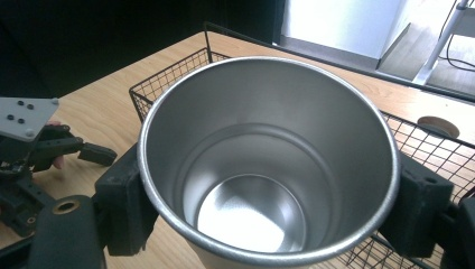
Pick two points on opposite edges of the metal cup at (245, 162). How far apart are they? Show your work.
Actual span ≈ 7.2 cm
Endpoints: (139, 162), (398, 162)
Span in pixels = 398 - 139 = 259 px
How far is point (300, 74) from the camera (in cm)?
9.6
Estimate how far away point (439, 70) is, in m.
1.676
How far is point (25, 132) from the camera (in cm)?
19.7
